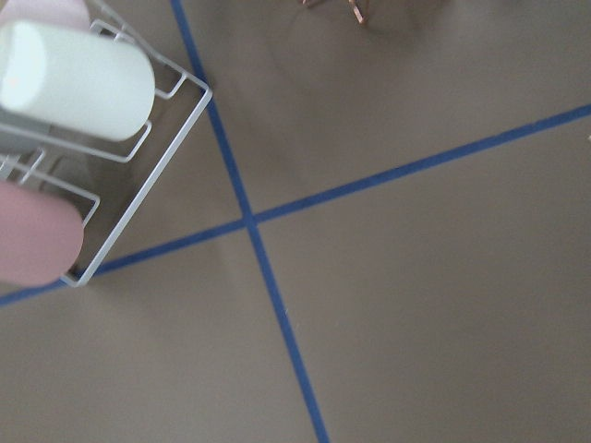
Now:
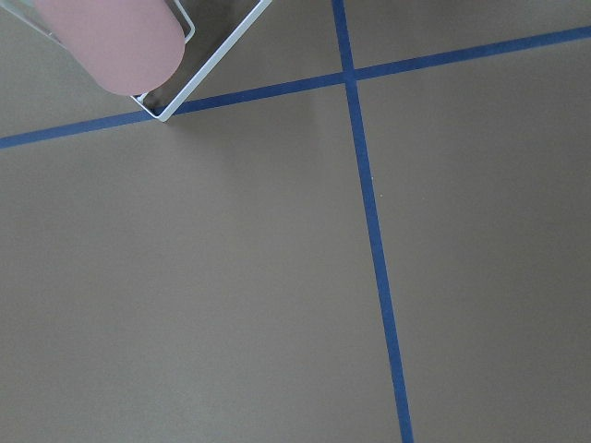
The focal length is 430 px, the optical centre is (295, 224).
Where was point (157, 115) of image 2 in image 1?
[77, 280]
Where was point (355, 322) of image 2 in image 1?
out of view
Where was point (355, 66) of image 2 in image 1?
[254, 211]
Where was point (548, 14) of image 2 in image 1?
[420, 141]
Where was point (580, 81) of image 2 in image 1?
[459, 198]
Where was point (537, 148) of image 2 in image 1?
[430, 265]
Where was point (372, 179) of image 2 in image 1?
[285, 313]
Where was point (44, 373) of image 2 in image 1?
out of view
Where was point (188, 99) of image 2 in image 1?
[104, 261]
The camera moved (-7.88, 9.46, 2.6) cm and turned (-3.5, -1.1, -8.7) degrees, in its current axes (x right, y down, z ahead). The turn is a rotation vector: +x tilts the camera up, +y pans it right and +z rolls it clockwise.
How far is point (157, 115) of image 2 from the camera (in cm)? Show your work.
Match in image 1: (77, 280)
Lens distortion: small
With the camera's turn undone = (77, 280) rotated by (3.5, 1.1, 8.7) degrees = (84, 221)
Disparity in y = 221 - 115 = 106 px
Pixels from centre = 221 - 224 = -3 px
Depth = (focal length * move down - pixels from centre * move ahead) / disparity = (430 * 9.46 - (-3) * 2.6) / 106 = (4067.8 - (-7.8)) / 106 = 4075.6 / 106 = 38.4 cm
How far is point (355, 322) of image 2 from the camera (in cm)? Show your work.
Match in image 1: out of view, so can't triangulate
Estimated depth ≈ 37.2 cm
